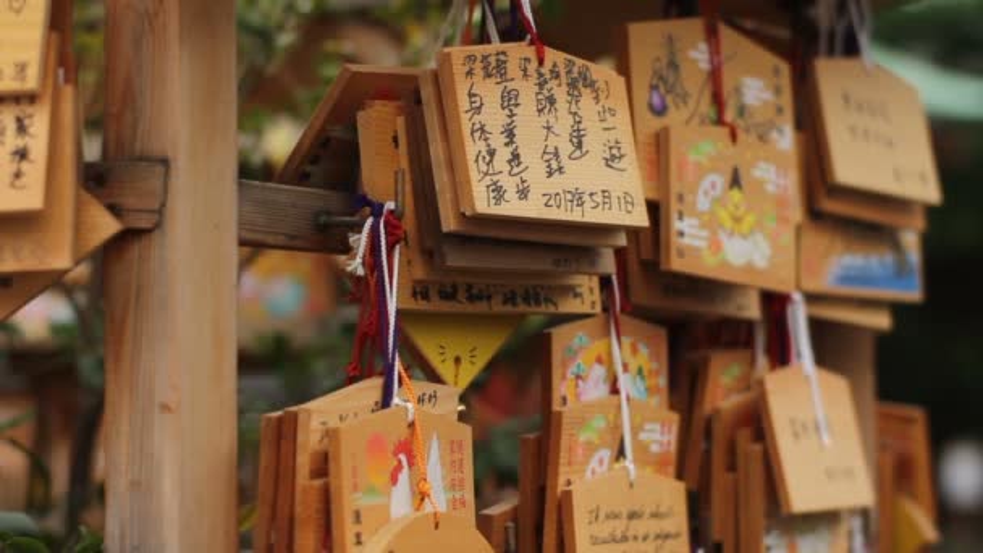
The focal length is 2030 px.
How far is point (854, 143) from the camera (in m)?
1.721
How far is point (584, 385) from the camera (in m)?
1.473
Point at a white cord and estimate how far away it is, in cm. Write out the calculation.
Location: (621, 384)
Edges: (611, 275), (632, 482)
Size in the image = sqrt((632 - 611)**2 + (482 - 275)**2) = 208 px
Actual size ~ 15.0 cm
Distance from the camera = focal length * actual size / size in the image = 2030 * 15.0 / 208 = 146.4 cm
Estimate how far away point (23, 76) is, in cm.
120.3
